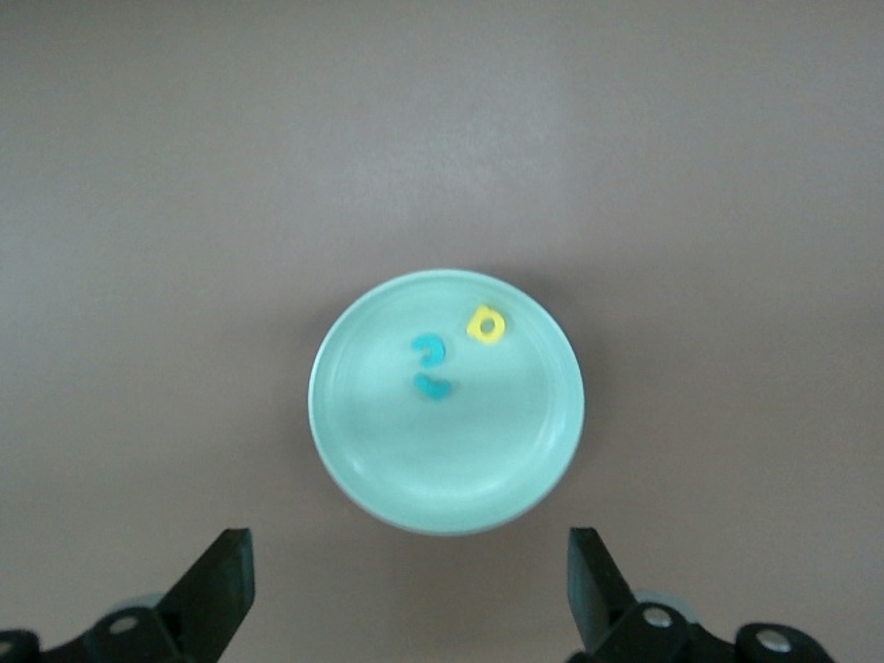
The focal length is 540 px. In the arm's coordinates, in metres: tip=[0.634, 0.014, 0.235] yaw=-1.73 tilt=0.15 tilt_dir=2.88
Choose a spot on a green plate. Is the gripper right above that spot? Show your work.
Green plate: at (511, 442)
Spot straight below the gripper: (436, 349)
Offset right in the picture: about 0.055 m
Offset up in the picture: about -0.072 m
Picture right, in the arm's axes = (cos(yaw), sin(yaw)) = (cos(-1.73), sin(-1.73)) = (-0.159, -0.987)
Picture up, in the arm's axes = (-sin(yaw), cos(yaw)) = (0.987, -0.159)
Move = offset right * picture right + offset up * picture up = 0.055 * (-0.159, -0.987) + (-0.072) * (0.987, -0.159) = (-0.080, -0.043) m
Target = tip + move = (0.634, 0.014) + (-0.080, -0.043) = (0.554, -0.029) m
Length of the move = sqrt((-0.080)^2 + (-0.043)^2) = 0.091 m
Lined up (within 0.02 m)? 0.091 >= 0.02, so no
